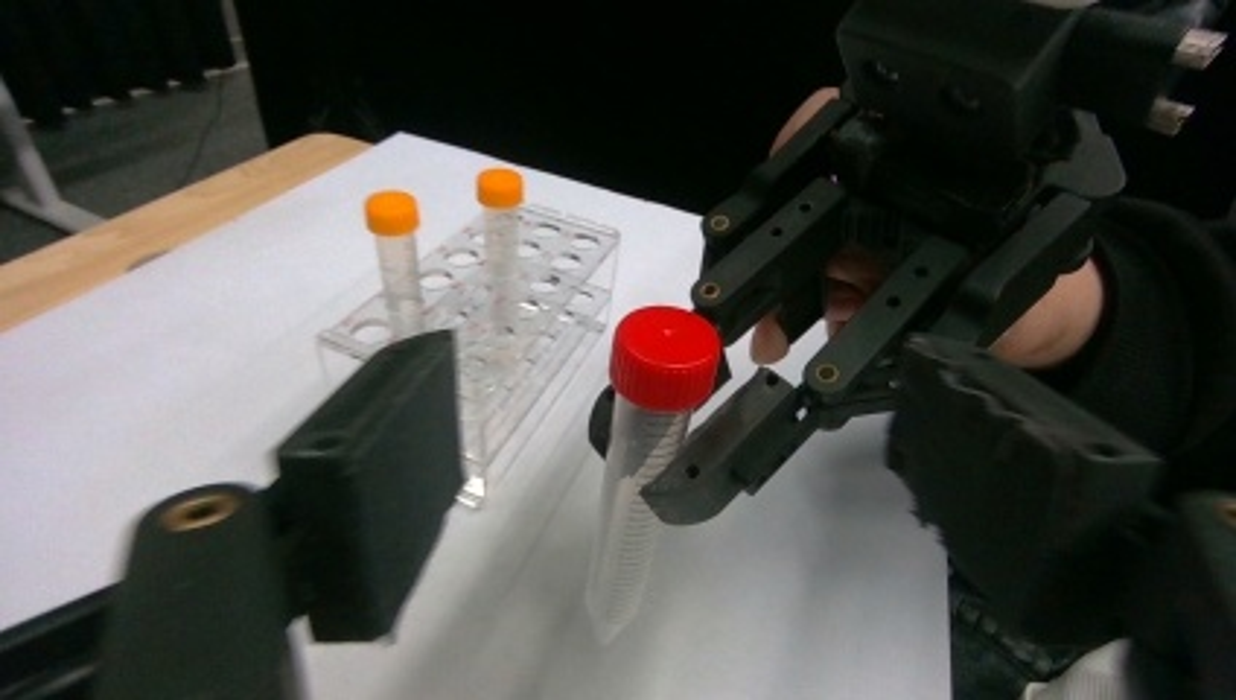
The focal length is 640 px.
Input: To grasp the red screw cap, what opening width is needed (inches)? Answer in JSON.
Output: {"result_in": 0.8}
